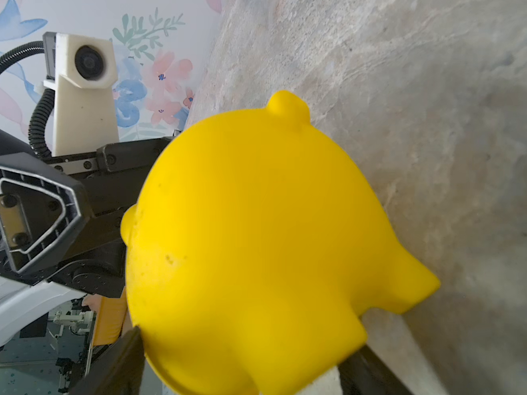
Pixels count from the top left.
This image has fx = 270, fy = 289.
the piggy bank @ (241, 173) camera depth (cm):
8
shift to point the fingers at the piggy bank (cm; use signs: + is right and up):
[0, 6]
